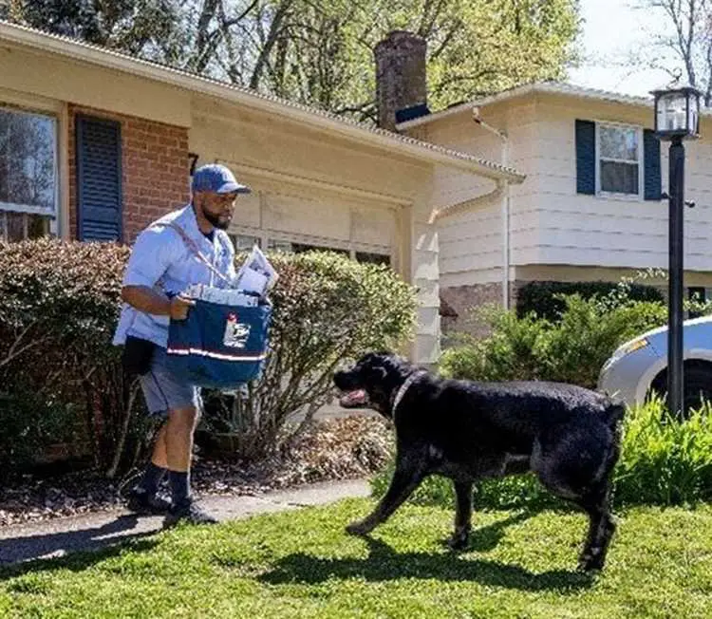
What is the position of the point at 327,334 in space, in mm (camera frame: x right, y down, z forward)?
(-208, 187, 8070)

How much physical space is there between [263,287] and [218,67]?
21218 mm

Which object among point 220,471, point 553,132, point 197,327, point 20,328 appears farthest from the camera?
point 553,132

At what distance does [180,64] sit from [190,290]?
1855 centimetres

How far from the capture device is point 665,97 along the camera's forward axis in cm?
816

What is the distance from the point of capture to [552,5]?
2800 cm

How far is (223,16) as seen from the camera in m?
25.5

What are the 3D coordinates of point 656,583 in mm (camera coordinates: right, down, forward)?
(1314, 1198, 4742)

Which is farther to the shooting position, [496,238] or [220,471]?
[496,238]

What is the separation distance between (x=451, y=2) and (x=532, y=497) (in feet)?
65.4

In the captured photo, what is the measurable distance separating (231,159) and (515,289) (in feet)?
25.0

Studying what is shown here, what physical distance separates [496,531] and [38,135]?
16.2 ft

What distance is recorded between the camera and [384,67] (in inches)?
757

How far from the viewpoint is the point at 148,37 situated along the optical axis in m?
21.6

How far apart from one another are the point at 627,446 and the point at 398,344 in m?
2.70

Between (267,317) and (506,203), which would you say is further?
(506,203)

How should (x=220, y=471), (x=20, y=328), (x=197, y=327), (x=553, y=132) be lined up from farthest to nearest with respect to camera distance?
(x=553, y=132)
(x=220, y=471)
(x=20, y=328)
(x=197, y=327)

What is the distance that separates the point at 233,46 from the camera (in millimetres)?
26062

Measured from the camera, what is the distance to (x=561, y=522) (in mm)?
6047

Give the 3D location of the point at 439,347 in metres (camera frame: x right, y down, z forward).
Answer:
(1.00, 0.46, 13.09)

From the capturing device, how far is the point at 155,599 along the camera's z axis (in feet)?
14.0

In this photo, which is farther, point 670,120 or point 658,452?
point 670,120

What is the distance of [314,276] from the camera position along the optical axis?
8.01 m
